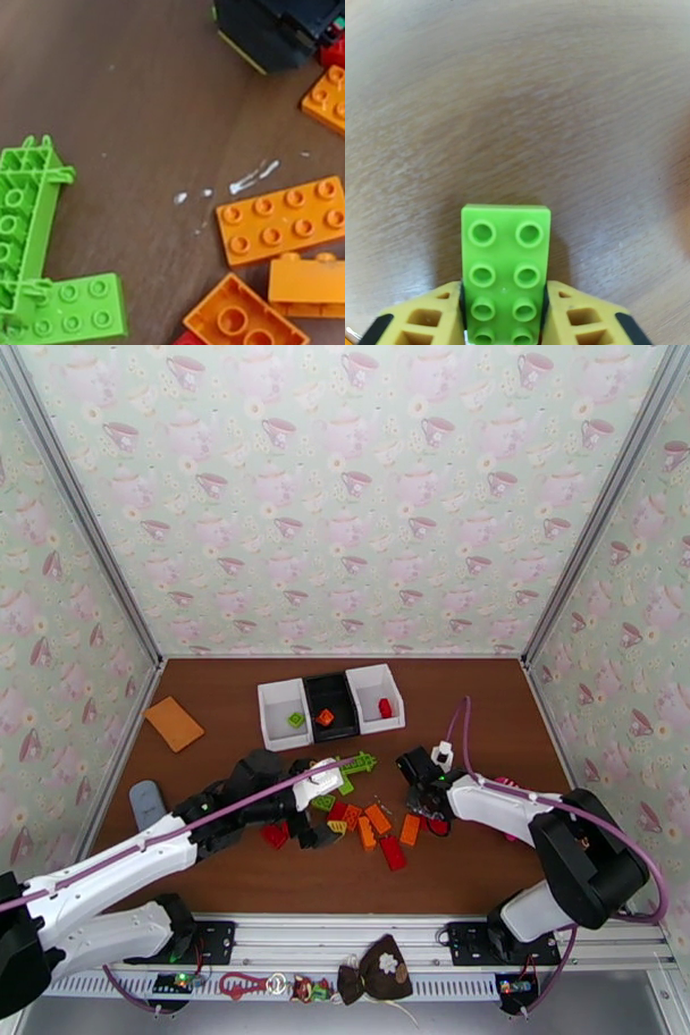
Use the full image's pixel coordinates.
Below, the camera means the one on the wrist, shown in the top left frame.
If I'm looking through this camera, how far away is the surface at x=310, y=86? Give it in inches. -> 12.6 in
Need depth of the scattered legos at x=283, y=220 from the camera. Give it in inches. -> 11.0 in
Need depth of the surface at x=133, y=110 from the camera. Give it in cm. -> 33.8 cm
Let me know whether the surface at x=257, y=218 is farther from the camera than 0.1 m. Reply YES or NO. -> YES
